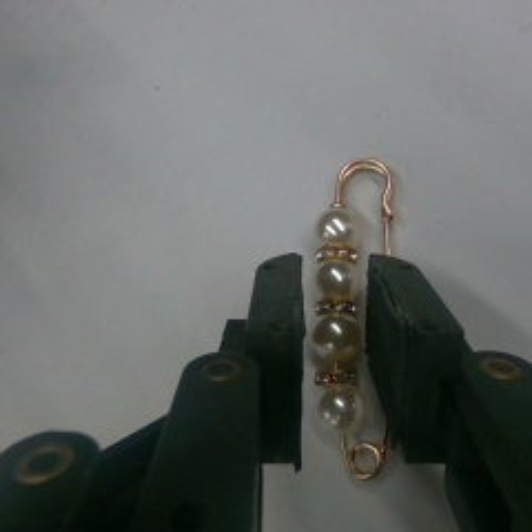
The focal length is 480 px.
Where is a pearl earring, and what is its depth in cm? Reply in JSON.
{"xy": [335, 342], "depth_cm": 9.1}
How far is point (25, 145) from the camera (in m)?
0.160
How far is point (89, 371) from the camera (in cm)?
13.3
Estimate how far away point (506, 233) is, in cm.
11.2
